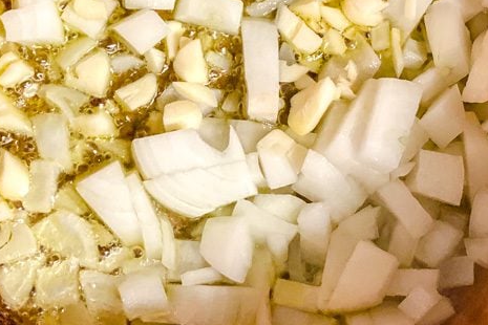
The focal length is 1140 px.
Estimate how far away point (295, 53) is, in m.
0.313
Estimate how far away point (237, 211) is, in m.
0.299
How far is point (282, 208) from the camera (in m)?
0.298
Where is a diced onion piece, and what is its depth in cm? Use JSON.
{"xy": [203, 188], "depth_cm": 29.7}
